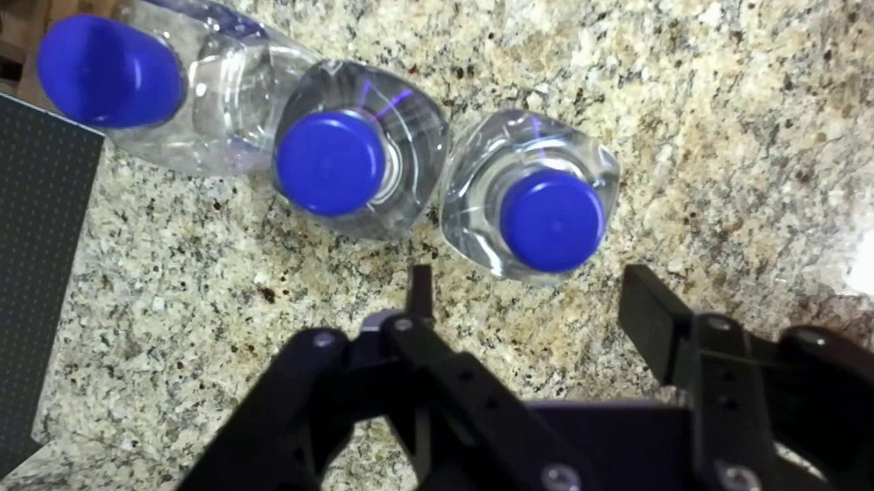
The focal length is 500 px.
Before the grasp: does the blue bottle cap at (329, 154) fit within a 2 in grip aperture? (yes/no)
yes

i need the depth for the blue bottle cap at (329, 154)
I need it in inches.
about 5.5 in

